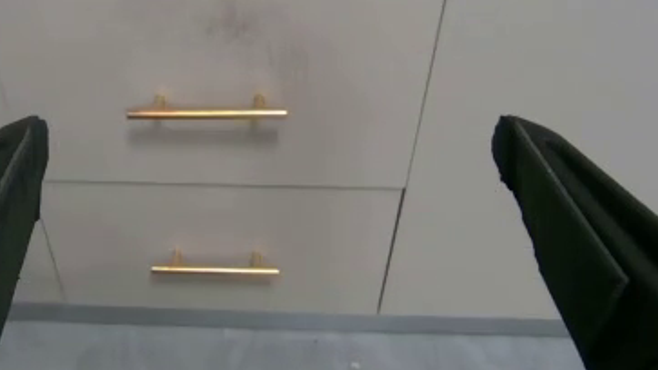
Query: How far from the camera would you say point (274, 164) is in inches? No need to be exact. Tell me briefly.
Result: About 24 inches from the camera.
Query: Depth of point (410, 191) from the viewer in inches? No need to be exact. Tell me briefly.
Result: Somewhere near 25 inches.
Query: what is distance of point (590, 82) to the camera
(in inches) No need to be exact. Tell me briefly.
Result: Around 22 inches.
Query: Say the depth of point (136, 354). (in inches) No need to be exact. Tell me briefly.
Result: Roughly 32 inches.
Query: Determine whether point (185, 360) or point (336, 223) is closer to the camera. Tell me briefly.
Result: point (336, 223)
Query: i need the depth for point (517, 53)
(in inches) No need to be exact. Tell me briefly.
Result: I'd estimate 21 inches.
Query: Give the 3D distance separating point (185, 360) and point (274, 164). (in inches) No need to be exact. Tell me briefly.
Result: ~15 inches
